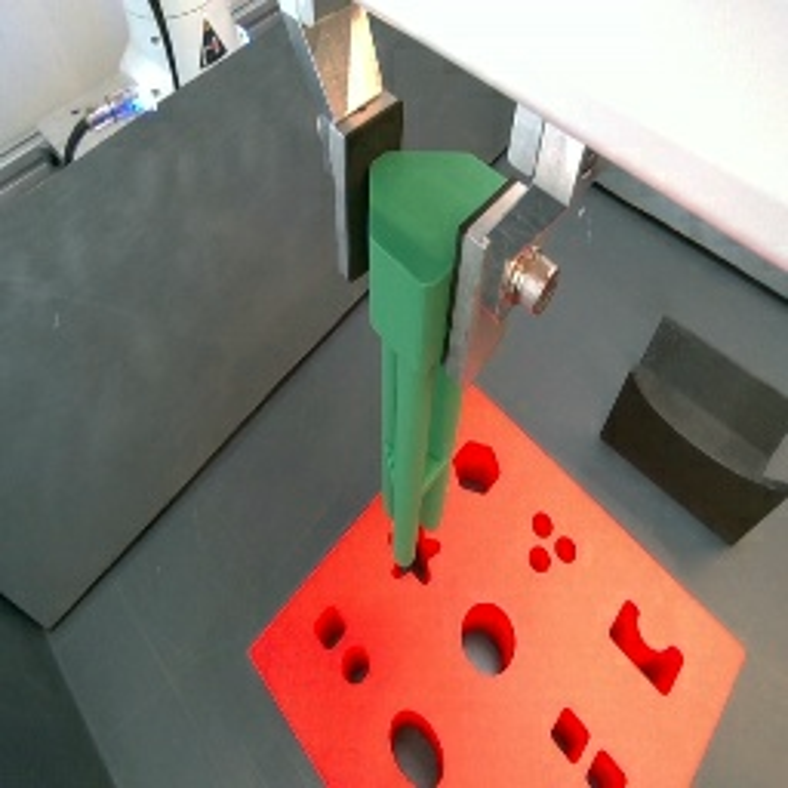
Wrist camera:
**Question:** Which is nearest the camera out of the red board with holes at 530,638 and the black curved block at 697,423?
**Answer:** the red board with holes

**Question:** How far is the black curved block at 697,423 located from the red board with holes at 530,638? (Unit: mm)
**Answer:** 244mm

